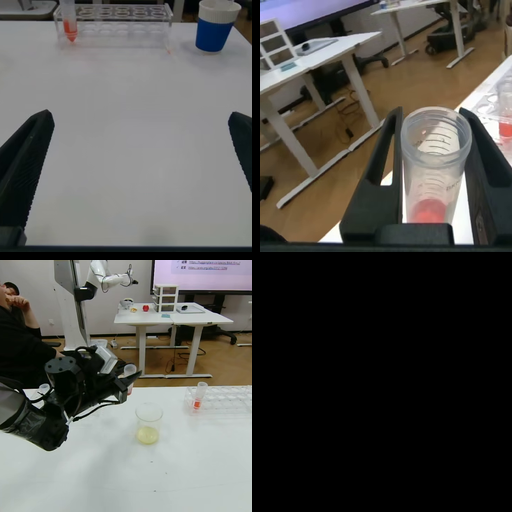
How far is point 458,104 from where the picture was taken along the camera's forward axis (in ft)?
6.068

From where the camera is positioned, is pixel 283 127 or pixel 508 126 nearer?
pixel 508 126

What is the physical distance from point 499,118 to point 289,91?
3.173 m

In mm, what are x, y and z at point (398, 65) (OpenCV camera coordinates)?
(187, -836, 3119)

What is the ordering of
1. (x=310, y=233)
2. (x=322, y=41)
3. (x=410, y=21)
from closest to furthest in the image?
1. (x=310, y=233)
2. (x=322, y=41)
3. (x=410, y=21)

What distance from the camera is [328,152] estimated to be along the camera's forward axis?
6.274 ft

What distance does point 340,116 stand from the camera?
2.398m

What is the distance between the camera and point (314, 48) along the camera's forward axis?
1.830 meters

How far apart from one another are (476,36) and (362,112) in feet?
6.839

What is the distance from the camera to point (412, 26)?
4.221 meters

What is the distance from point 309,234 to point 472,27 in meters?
2.957

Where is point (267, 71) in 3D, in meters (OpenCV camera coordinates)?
(-0.812, -0.375, 1.649)

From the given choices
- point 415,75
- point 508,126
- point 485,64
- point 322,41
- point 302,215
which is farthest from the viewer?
point 415,75

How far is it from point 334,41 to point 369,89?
0.938m

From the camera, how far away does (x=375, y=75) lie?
3.079 meters

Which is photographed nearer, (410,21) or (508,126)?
(508,126)

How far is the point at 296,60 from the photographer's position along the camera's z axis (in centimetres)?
167.6

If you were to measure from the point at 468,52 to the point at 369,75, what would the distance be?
1337 mm

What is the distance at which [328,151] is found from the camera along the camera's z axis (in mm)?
1922

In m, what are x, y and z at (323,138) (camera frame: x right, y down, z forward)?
(-0.554, 0.118, 2.128)

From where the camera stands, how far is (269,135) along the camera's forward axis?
2344 mm

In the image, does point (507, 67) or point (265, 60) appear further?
point (265, 60)

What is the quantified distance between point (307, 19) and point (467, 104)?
8.801ft
